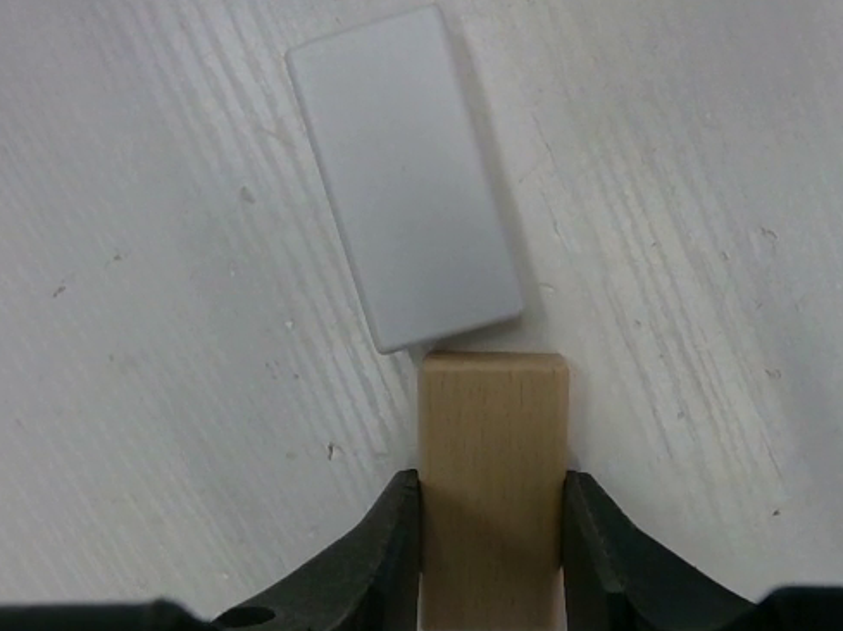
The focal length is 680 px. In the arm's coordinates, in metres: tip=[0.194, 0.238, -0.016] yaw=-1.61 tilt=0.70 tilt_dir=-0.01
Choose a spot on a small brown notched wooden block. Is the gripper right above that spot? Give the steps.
Small brown notched wooden block: pixel (493, 411)
Where the gripper would land: (498, 469)
Offset right in the image ≈ -0.001 m
Offset up in the image ≈ 0.016 m
Image right, in the arm's axes = (cos(yaw), sin(yaw)) = (cos(-1.61), sin(-1.61)) = (-0.039, -0.999)
Image up, in the arm's axes = (-sin(yaw), cos(yaw)) = (0.999, -0.039)
Move = offset right × image right + offset up × image up = -0.001 × (-0.039, -0.999) + 0.016 × (0.999, -0.039) = (0.016, 0.000) m
Target = tip + move = (0.194, 0.238) + (0.016, 0.000) = (0.210, 0.238) m
Length of the move = √(0.016² + 0.000²) = 0.016 m
Lined up (within 0.02 m)? 0.016 < 0.02, so yes
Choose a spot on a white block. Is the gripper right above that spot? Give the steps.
White block: pixel (378, 85)
Where the gripper would land: (498, 469)
Offset right in the image ≈ -0.022 m
Offset up in the image ≈ 0.076 m
Image right, in the arm's axes = (cos(yaw), sin(yaw)) = (cos(-1.61), sin(-1.61)) = (-0.039, -0.999)
Image up, in the arm's axes = (-sin(yaw), cos(yaw)) = (0.999, -0.039)
Move = offset right × image right + offset up × image up = -0.022 × (-0.039, -0.999) + 0.076 × (0.999, -0.039) = (0.077, 0.019) m
Target = tip + move = (0.194, 0.238) + (0.077, 0.019) = (0.271, 0.257) m
Length of the move = √(0.077² + 0.019²) = 0.079 m
Lined up (within 0.02 m)? 0.079 ≥ 0.02, so no
